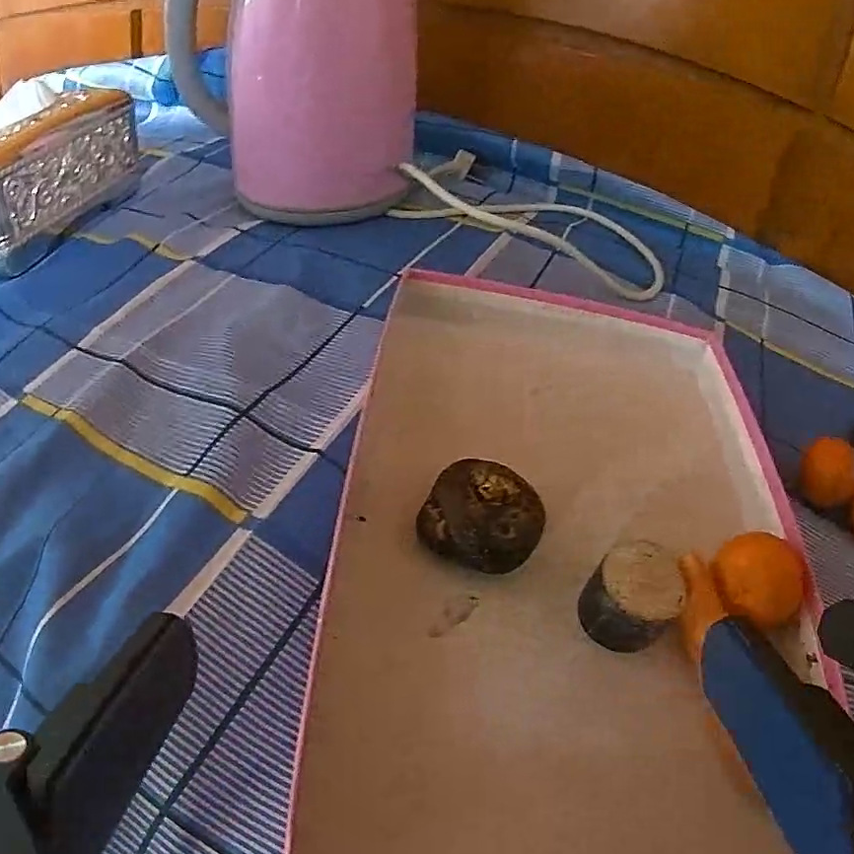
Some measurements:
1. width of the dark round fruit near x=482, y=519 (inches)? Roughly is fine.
Looks like 2 inches.
